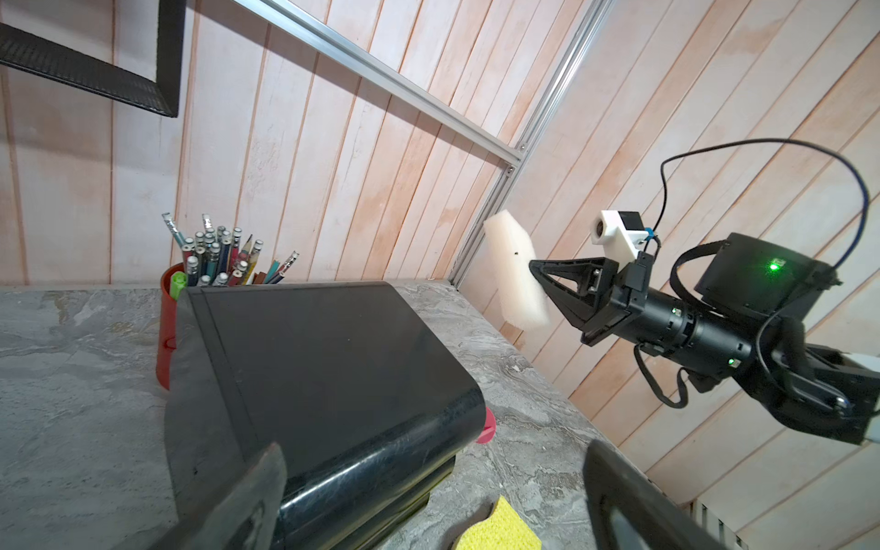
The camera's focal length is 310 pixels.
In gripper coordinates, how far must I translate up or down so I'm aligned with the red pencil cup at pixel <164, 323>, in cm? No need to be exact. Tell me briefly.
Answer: Shift 8 centimetres down.
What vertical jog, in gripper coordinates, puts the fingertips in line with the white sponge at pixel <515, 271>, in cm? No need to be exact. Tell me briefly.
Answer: It's 4 centimetres down.
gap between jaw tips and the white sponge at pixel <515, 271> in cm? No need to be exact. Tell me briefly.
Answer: 23 centimetres in a straight line.
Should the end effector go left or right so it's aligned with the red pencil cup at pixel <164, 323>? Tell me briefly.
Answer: Should be left.
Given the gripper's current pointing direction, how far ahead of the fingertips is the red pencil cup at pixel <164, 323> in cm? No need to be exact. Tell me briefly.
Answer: About 19 centimetres, forward only.
